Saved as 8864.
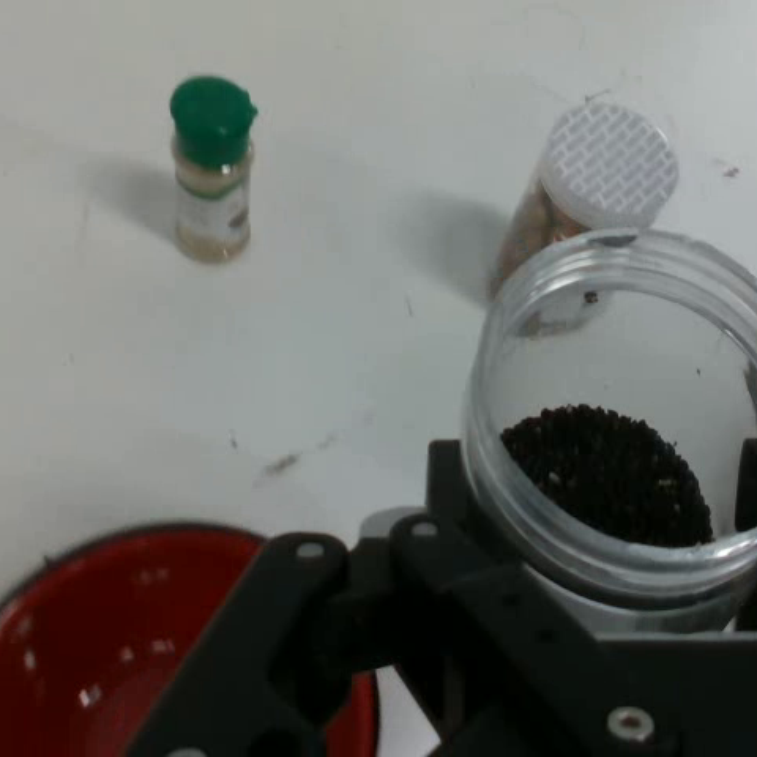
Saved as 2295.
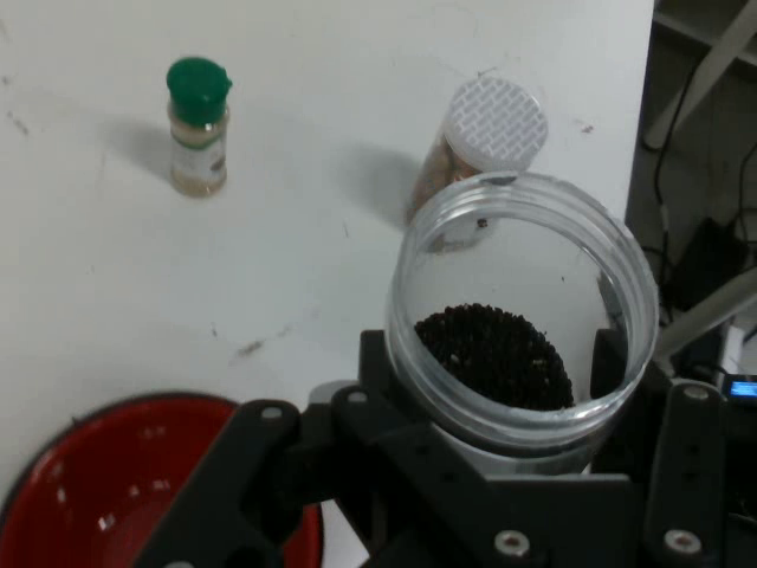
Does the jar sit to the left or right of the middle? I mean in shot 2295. left
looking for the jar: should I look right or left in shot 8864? left
